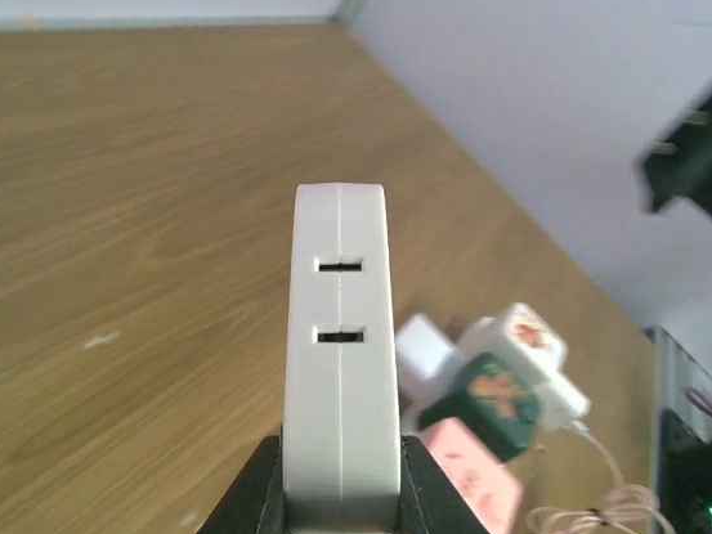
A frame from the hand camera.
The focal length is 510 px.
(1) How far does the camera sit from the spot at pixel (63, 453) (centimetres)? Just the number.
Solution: 24.5
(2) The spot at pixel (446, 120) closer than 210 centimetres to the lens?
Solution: yes
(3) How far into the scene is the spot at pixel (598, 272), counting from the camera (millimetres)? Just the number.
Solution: 821
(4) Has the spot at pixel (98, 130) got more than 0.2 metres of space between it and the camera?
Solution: yes
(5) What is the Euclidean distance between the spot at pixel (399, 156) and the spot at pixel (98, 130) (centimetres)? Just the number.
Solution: 37.0
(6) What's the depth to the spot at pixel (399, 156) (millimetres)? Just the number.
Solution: 653
